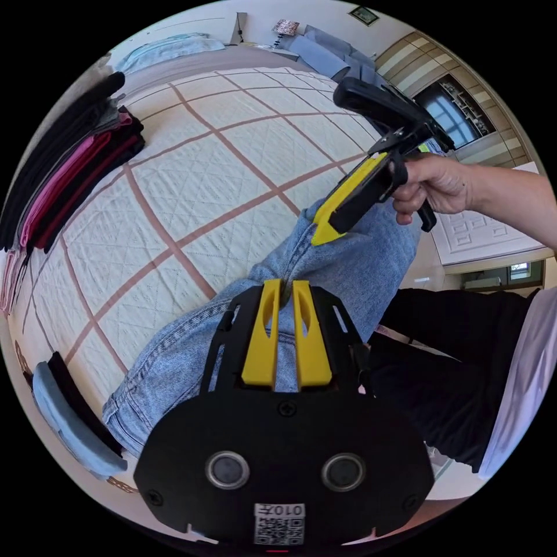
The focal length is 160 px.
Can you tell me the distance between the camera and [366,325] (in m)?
0.318

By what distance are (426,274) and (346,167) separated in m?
2.325

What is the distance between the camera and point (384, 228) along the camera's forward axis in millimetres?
355

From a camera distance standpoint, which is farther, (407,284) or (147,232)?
(407,284)

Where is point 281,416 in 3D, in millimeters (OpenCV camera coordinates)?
(0, 45, 44)

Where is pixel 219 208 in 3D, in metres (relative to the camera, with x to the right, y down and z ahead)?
(-0.109, -0.133, 0.260)

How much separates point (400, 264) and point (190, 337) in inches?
19.99

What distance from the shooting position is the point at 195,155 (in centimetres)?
25.1

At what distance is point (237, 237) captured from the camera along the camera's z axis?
0.868ft

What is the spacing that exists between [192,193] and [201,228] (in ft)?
0.253

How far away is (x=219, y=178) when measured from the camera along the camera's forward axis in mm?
263

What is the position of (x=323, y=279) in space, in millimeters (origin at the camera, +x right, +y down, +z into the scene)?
(76, -5, 281)

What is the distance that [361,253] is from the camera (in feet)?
1.049

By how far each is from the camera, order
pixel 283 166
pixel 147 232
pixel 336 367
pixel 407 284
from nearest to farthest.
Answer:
1. pixel 336 367
2. pixel 147 232
3. pixel 283 166
4. pixel 407 284

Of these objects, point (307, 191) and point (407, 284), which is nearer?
point (307, 191)

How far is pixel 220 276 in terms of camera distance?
9.87 inches

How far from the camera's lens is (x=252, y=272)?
258 mm

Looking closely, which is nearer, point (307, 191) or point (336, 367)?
point (336, 367)

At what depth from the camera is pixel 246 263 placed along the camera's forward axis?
0.265 metres

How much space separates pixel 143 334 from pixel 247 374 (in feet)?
0.853

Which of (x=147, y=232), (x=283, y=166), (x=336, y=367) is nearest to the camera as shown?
(x=336, y=367)

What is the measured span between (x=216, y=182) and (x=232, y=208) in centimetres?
6.7
